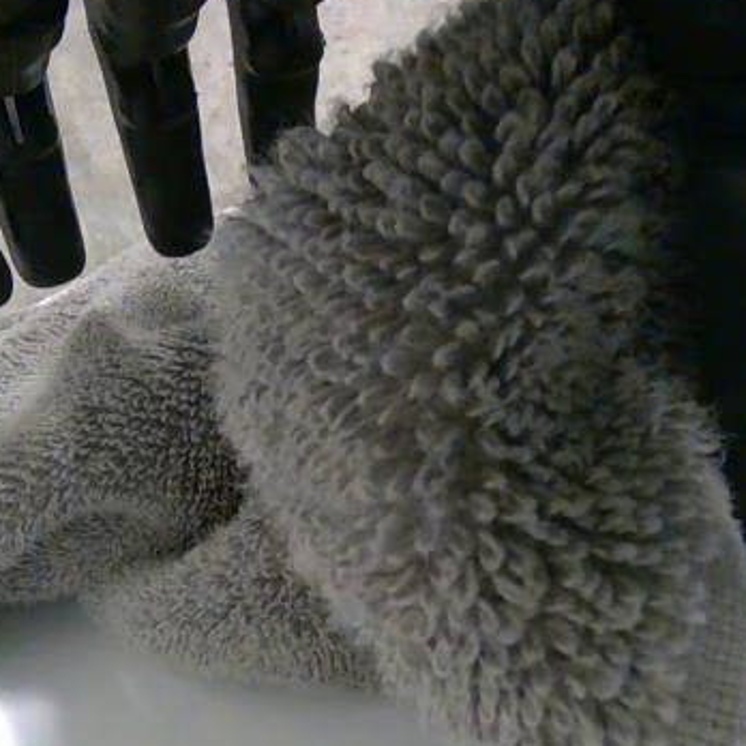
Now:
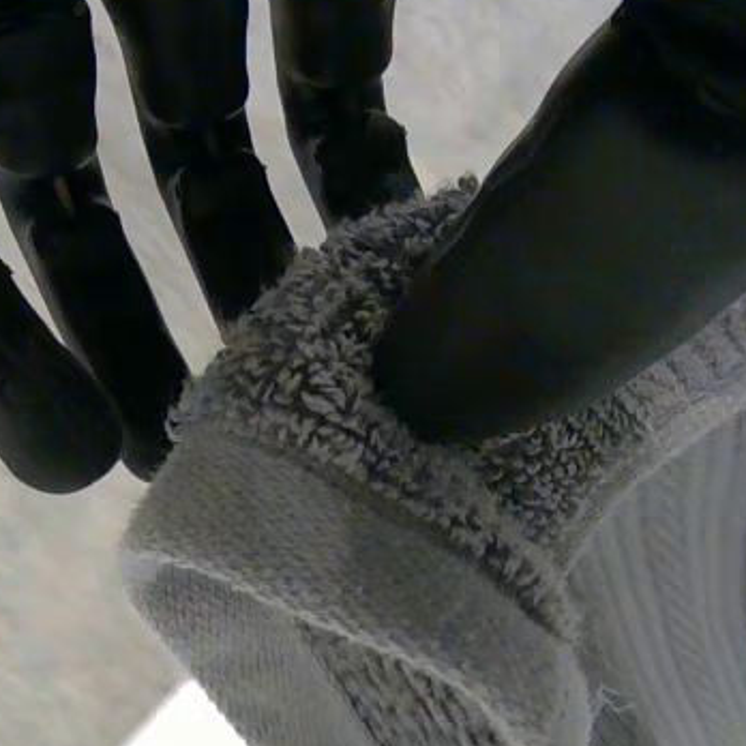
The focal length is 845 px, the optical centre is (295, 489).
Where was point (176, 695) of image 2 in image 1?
out of view
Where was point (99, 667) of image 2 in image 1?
out of view
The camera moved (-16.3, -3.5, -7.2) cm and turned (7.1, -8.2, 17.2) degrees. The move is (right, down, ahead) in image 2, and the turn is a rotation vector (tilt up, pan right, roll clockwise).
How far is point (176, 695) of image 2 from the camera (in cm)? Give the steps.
Match in image 1: out of view, so can't triangulate
Depth ~ 69.1 cm
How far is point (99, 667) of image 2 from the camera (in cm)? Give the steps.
Match in image 1: out of view, so can't triangulate
Depth ~ 68.0 cm
